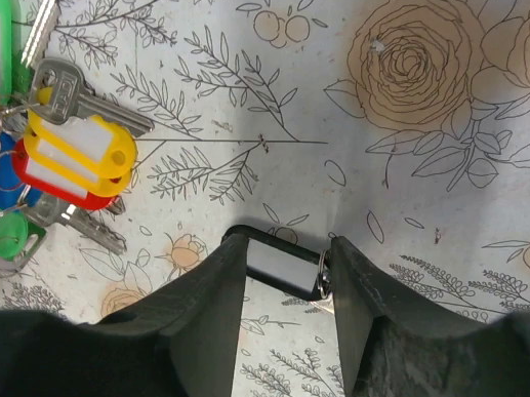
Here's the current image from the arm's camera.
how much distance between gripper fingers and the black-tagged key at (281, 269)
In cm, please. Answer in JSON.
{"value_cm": 1.3}
